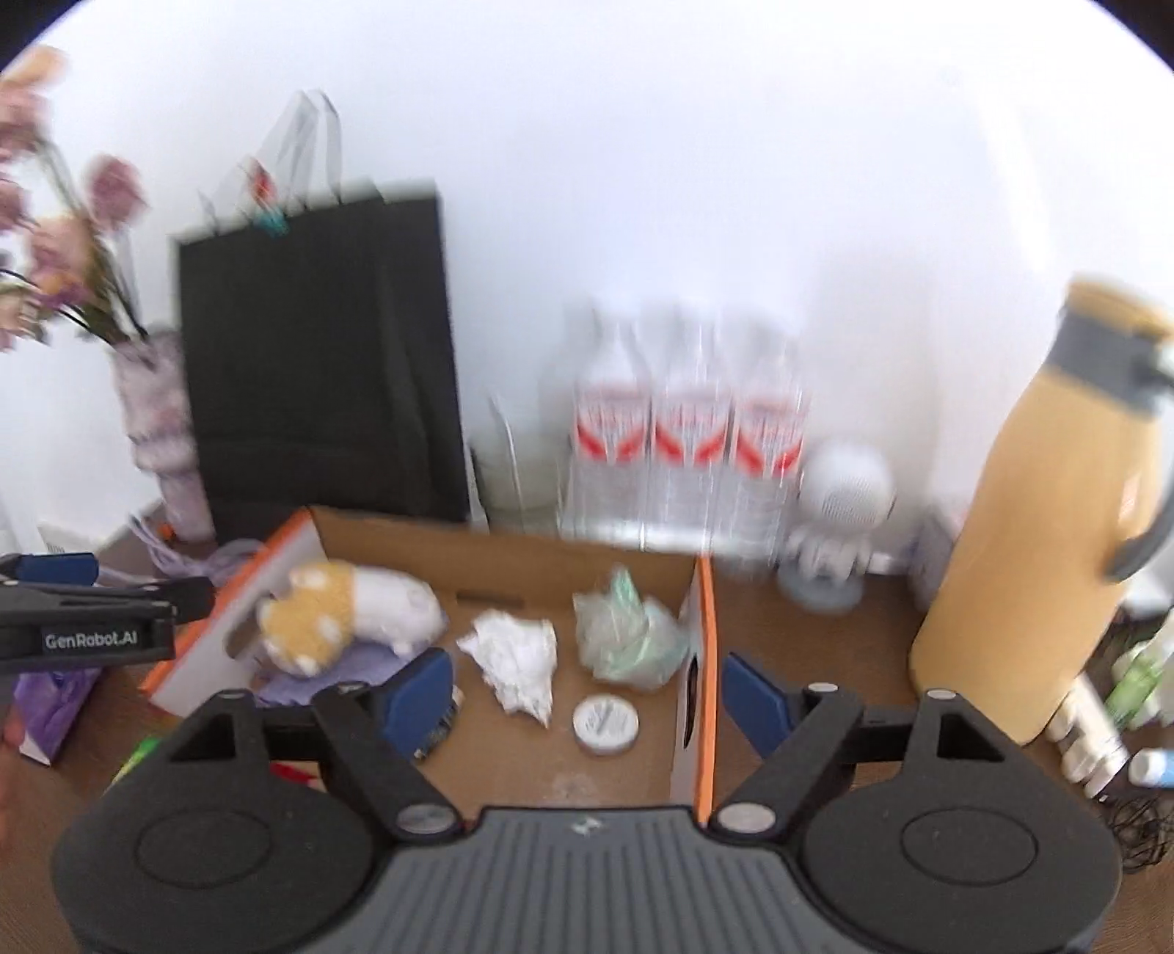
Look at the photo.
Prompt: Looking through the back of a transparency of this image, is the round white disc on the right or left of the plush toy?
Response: left

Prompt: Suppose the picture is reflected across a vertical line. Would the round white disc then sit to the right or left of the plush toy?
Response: left

